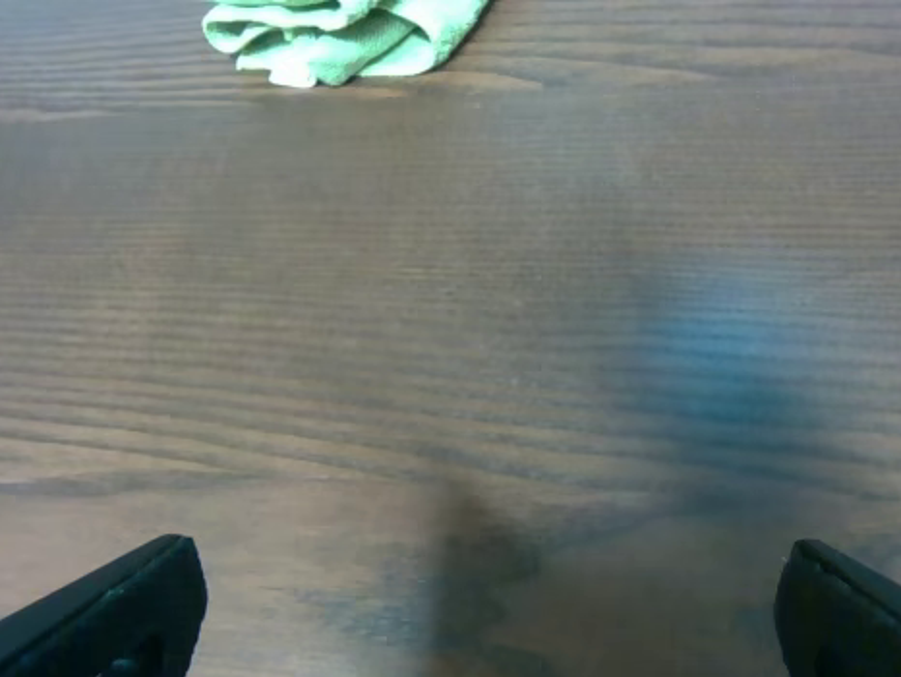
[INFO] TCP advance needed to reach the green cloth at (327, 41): 245 millimetres
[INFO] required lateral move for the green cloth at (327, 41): left
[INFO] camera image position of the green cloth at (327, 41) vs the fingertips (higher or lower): higher
